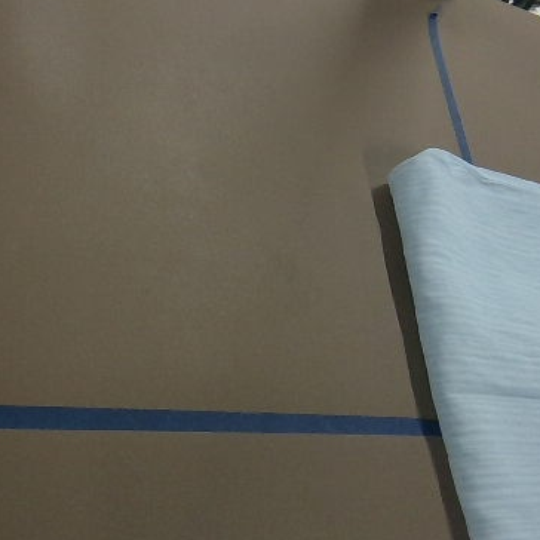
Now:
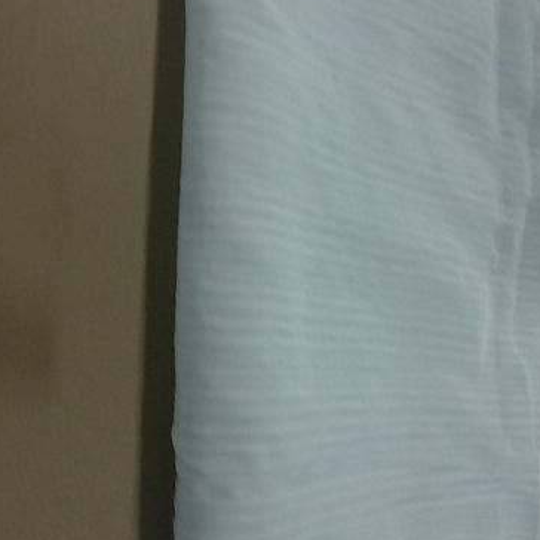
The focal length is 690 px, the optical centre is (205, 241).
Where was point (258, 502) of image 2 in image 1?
out of view
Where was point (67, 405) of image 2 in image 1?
out of view
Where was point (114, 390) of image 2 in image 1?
out of view
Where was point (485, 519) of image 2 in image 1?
out of view
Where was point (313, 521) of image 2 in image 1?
out of view
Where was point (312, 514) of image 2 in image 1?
out of view
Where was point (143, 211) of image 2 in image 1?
out of view
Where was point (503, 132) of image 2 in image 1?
out of view
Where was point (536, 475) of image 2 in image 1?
out of view
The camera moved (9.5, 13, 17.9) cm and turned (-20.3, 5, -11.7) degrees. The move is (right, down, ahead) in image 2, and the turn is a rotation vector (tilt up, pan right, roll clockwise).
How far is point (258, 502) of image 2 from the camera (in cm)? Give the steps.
Match in image 1: out of view, so can't triangulate
Depth ≈ 21.9 cm
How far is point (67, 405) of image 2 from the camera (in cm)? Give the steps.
Match in image 1: out of view, so can't triangulate
Depth ≈ 20.9 cm
